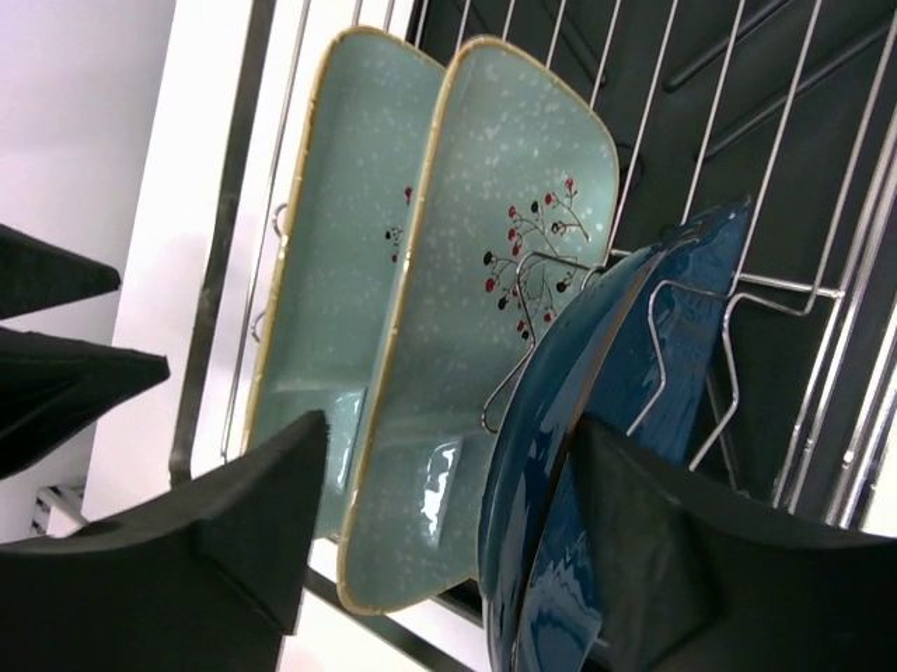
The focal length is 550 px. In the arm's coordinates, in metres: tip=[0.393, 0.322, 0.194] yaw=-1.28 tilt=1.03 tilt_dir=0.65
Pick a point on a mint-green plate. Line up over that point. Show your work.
Mint-green plate: pixel (331, 363)
Going straight down, the gripper lands at: (621, 402)
Offset right in the image ≈ -0.094 m
Offset up in the image ≈ 0.021 m
Image right, in the arm's axes = (cos(yaw), sin(yaw)) = (cos(-1.28), sin(-1.28)) = (0.287, -0.958)
Image up, in the arm's axes = (-sin(yaw), cos(yaw)) = (0.958, 0.287)
Move = offset right · image right + offset up · image up = -0.094 · (0.287, -0.958) + 0.021 · (0.958, 0.287) = (-0.007, 0.096) m
New position = tip + move = (0.393, 0.322) + (-0.007, 0.096) = (0.386, 0.418) m
Length of the move = √((-0.007)² + 0.096²) = 0.096 m
Already lined up (within 0.02 m)? 0.096 ≥ 0.02, so no
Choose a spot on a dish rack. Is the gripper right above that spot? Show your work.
Dish rack: pixel (726, 98)
Going straight down, the gripper lands at: (621, 402)
Offset right in the image ≈ 0.062 m
Offset up in the image ≈ 0.157 m
Image right, in the arm's axes = (cos(yaw), sin(yaw)) = (cos(-1.28), sin(-1.28)) = (0.287, -0.958)
Image up, in the arm's axes = (-sin(yaw), cos(yaw)) = (0.958, 0.287)
Move = offset right · image right + offset up · image up = 0.062 · (0.287, -0.958) + 0.157 · (0.958, 0.287) = (0.168, -0.014) m
New position = tip + move = (0.393, 0.322) + (0.168, -0.014) = (0.561, 0.308) m
Length of the move = √(0.168² + (-0.014)²) = 0.169 m
Lined up (within 0.02 m)? 0.169 ≥ 0.02, so no
